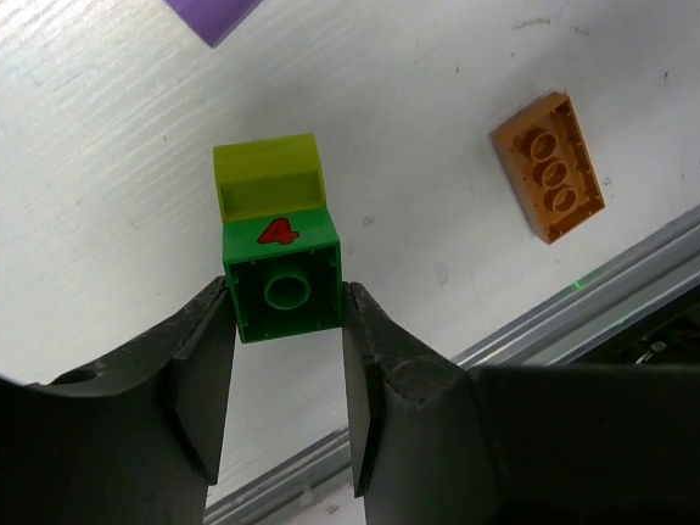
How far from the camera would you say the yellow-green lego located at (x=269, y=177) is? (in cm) About 14.1 cm
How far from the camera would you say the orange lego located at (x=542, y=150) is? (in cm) About 20.6 cm
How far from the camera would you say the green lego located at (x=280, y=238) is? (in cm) About 13.3 cm
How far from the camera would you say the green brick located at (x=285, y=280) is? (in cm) About 14.5 cm
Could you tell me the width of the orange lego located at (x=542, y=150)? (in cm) About 3.3 cm
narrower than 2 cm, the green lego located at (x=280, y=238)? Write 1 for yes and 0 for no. 0
